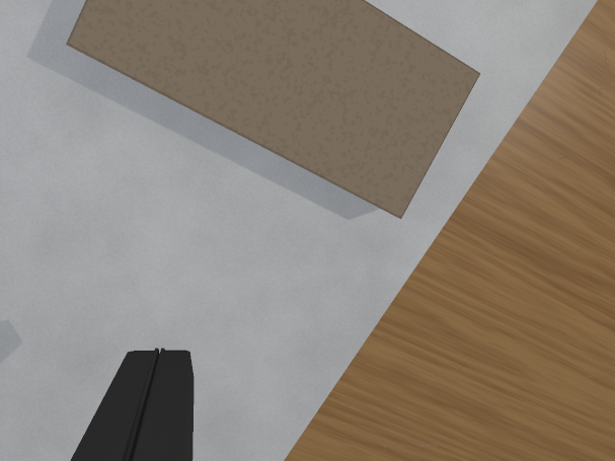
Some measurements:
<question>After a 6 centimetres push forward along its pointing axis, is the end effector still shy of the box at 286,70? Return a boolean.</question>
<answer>true</answer>
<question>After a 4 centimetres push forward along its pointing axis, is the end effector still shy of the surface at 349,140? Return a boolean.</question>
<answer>true</answer>
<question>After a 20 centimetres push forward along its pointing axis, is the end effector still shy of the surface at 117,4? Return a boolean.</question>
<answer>false</answer>
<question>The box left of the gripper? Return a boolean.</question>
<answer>false</answer>
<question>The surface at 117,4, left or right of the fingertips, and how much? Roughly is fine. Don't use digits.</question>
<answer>left two centimetres</answer>
